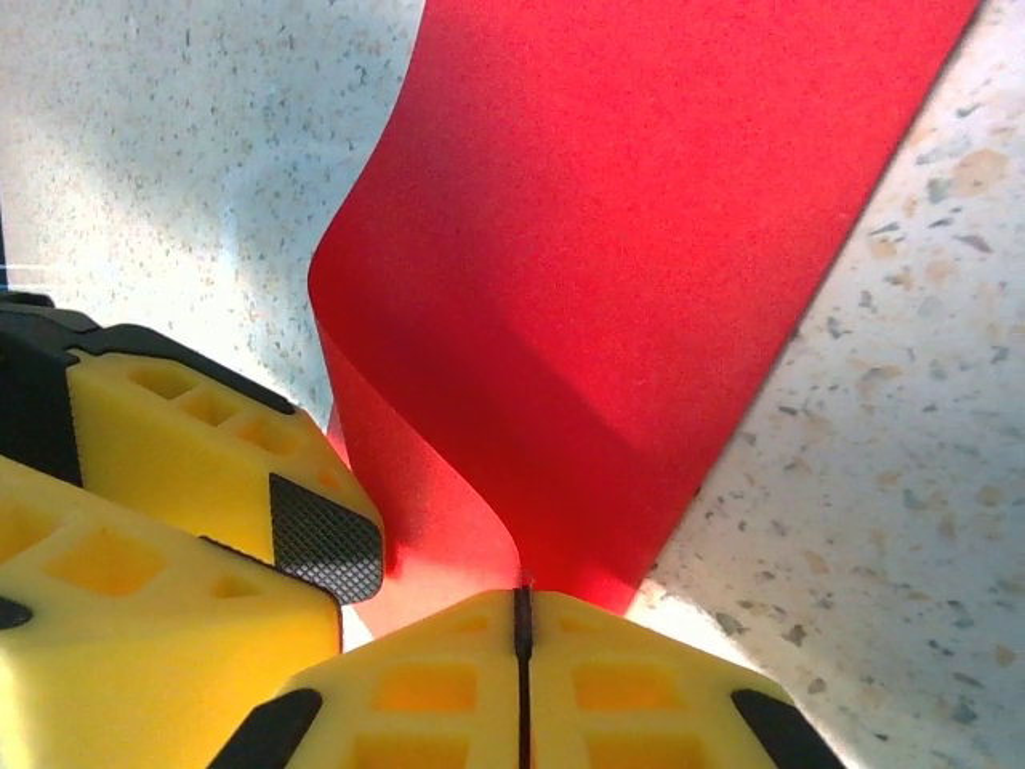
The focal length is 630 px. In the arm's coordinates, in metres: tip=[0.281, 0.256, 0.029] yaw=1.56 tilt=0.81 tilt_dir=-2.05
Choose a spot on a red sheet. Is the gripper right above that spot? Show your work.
Red sheet: at (599, 212)
Spot straight below the gripper: (600, 583)
Gap right in the image ≈ -0.001 m
Gap up in the image ≈ 0.061 m
Image right, in the arm's axes = (cos(yaw), sin(yaw)) = (cos(1.56), sin(1.56)) = (0.011, 1.000)
Image up, in the arm's axes = (-sin(yaw), cos(yaw)) = (-1.000, 0.011)
Move = gap right × image right + gap up × image up = -0.001 × (0.011, 1.000) + 0.061 × (-1.000, 0.011) = (-0.061, 0.000) m
New position = tip + move = (0.281, 0.256) + (-0.061, 0.000) = (0.220, 0.256) m
Distance to move = √((-0.061)² + 0.000²) = 0.061 m
Lined up (within 0.02 m)? 0.061 ≥ 0.02, so no
